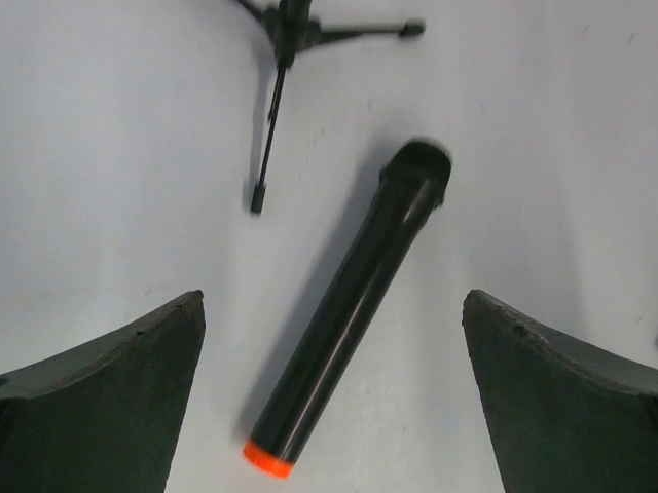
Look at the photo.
The spot at pixel <636, 68> appears at a camera distance of 438 millimetres.
The black microphone at <352, 307> appears at a camera distance of 283 millimetres.
The spot at pixel <641, 276> appears at a camera distance of 393 millimetres.
